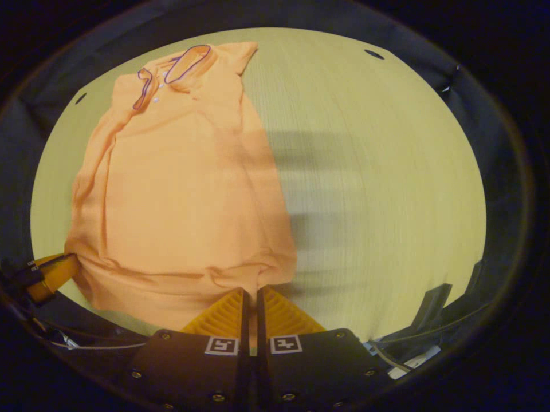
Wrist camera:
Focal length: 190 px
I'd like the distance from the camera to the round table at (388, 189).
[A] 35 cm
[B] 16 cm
B
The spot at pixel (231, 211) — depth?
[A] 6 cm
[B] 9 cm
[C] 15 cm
C
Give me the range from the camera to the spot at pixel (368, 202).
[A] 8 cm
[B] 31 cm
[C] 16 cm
C
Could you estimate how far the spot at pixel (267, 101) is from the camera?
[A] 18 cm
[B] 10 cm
A
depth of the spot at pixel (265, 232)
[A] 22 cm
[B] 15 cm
B
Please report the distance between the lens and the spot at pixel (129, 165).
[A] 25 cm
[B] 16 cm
B
